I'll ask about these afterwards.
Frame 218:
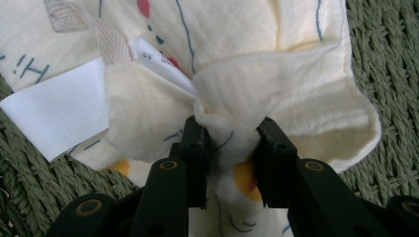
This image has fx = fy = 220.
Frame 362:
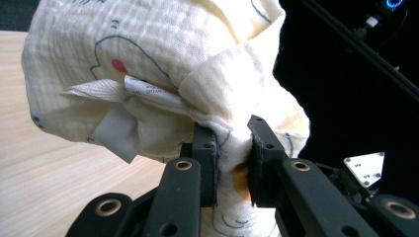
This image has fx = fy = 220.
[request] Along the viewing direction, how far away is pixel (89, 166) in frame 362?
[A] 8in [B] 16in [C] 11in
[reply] C
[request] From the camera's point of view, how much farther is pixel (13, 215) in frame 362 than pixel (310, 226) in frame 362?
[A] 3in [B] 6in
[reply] B
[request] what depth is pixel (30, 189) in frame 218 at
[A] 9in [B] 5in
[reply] B
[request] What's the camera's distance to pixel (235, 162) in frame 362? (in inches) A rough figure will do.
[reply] 3in.
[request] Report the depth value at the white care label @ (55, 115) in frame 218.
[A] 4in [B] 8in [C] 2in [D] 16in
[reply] A
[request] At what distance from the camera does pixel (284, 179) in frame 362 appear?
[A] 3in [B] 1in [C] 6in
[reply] A
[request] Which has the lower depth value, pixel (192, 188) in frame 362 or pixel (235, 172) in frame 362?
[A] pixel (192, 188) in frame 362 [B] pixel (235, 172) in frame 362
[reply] A
